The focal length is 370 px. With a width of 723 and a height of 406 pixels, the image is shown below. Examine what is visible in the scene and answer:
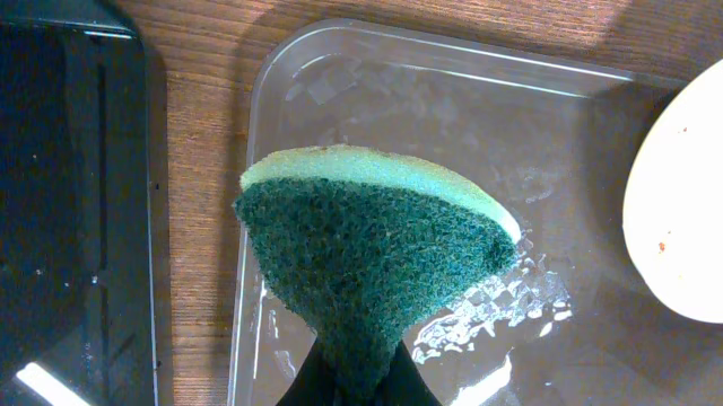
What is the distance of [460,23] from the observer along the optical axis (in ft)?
0.690

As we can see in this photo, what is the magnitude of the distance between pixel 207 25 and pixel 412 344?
0.227 m

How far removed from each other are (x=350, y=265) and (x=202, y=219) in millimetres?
169

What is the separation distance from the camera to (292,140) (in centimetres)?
20.9

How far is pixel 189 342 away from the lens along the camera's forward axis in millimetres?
224

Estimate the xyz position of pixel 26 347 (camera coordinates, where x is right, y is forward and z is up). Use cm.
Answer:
(-19.5, 21.1, -8.4)

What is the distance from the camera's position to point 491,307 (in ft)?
0.805

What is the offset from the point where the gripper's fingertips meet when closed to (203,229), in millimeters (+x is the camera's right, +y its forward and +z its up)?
(-92, 118, 19)

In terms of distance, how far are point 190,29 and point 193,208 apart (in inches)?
3.81

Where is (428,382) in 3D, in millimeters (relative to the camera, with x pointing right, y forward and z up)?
(45, 250, -123)

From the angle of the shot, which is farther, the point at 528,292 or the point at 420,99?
the point at 528,292

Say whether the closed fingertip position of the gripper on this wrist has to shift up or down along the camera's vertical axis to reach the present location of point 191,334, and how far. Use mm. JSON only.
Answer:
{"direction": "down", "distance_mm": 47}

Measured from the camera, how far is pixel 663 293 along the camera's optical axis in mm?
243

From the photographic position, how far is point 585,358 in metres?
0.263

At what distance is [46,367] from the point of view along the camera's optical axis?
21.4 cm

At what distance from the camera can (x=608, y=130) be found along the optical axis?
233 mm

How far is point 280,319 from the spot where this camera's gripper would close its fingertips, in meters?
0.148

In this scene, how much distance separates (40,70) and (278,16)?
0.125 metres

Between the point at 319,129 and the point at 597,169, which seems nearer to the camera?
the point at 319,129

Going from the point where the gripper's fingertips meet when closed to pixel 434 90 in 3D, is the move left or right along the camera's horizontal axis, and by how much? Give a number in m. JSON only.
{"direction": "right", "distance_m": 0.043}

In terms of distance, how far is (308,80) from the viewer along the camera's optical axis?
0.204 m

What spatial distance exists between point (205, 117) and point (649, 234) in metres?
0.285

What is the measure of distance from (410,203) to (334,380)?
3.7 centimetres

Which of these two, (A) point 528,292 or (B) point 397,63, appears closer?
(B) point 397,63

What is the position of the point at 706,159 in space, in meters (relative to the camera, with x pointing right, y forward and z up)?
(0.224, 0.236, 0.029)
